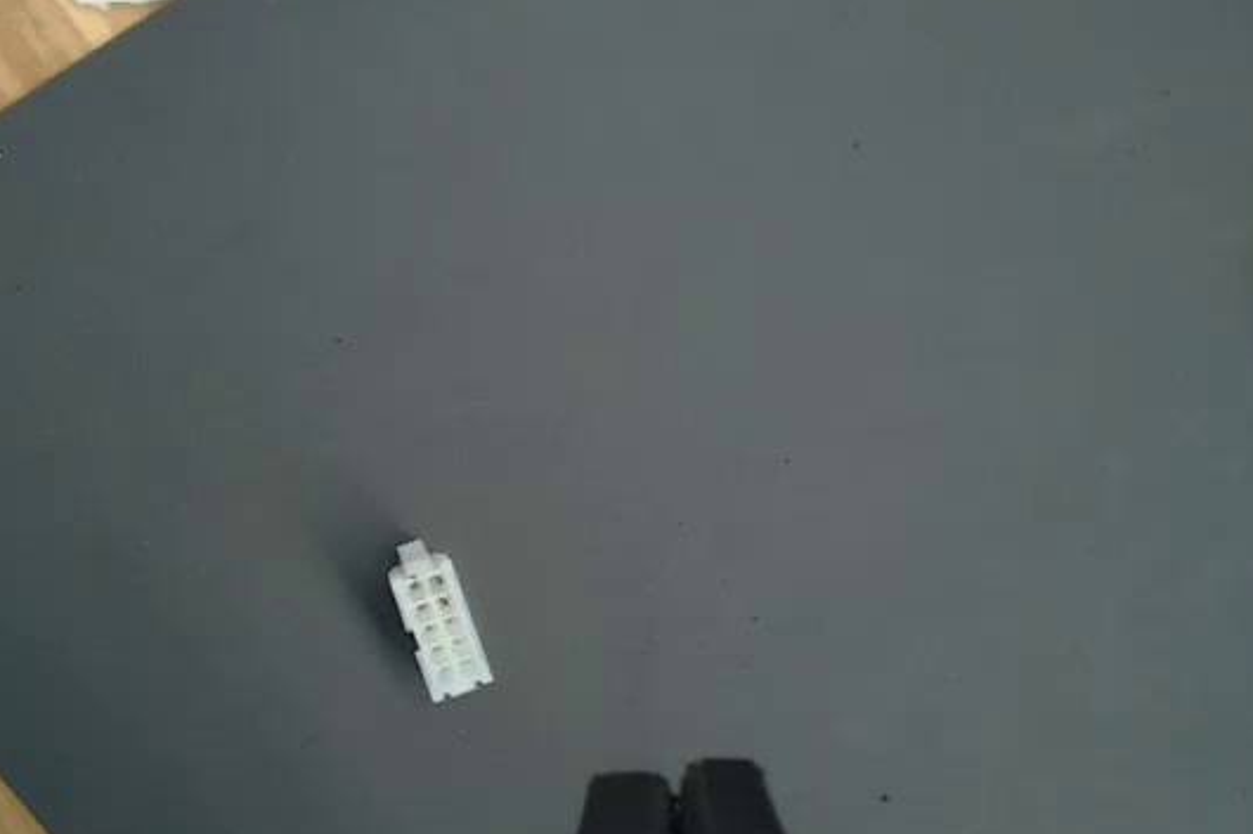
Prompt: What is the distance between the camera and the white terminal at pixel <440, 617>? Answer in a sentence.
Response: The camera sees the white terminal at pixel <440, 617> at a depth of 0.266 metres.

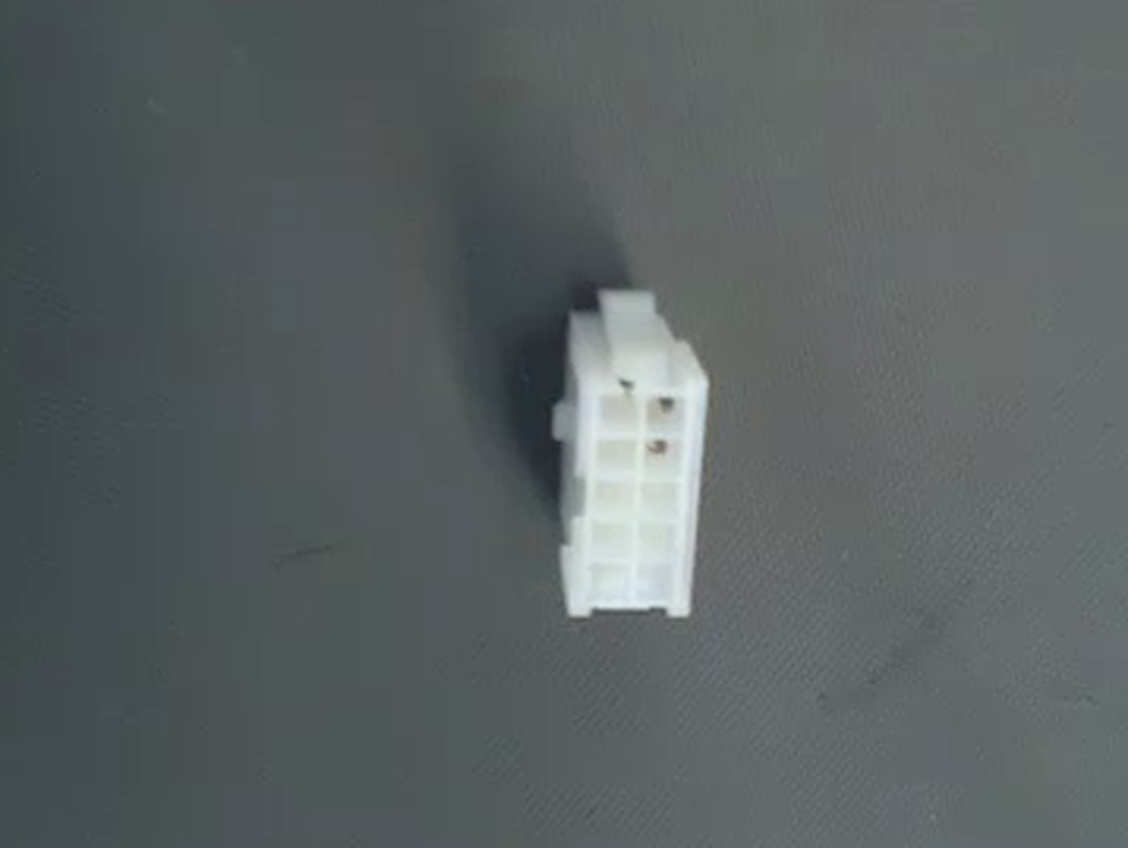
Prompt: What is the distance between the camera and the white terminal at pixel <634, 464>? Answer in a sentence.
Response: The camera sees the white terminal at pixel <634, 464> at a depth of 0.179 metres.

